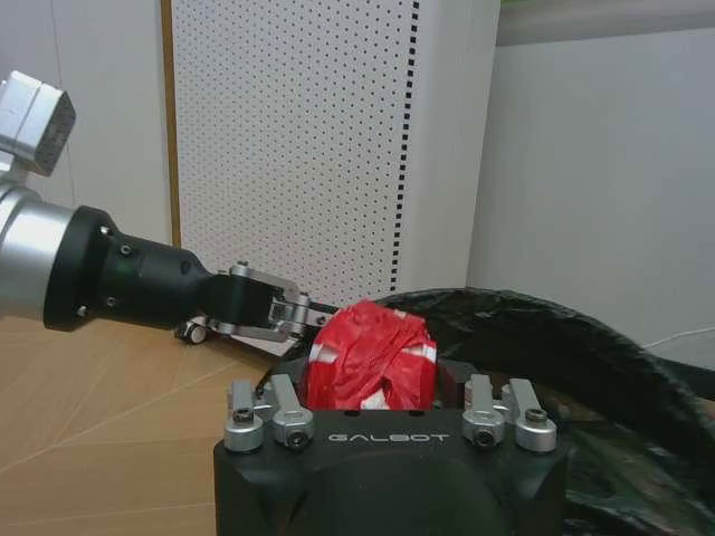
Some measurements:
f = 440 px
Relative to the camera, point (285,179) sits at a depth of 88 cm.
Measured from the camera, the farther of point (170,220) and point (267,184) is point (170,220).
The depth of point (301,213) is 87 cm.
